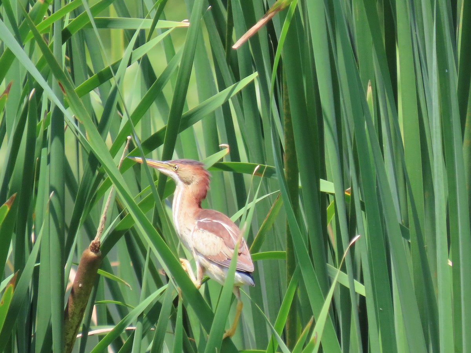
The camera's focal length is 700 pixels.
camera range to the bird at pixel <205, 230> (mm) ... 759
